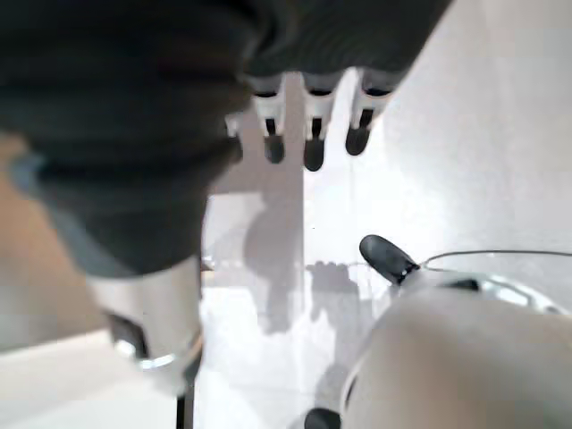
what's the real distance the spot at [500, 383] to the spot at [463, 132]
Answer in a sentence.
The real-world distance between the spot at [500, 383] and the spot at [463, 132] is approximately 59.2 cm.
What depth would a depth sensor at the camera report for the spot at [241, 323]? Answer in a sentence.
By my estimate, the spot at [241, 323] is 65.2 cm from the camera.
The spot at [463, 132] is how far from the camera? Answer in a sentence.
Relative to the camera, the spot at [463, 132] sits at a depth of 55.2 cm.
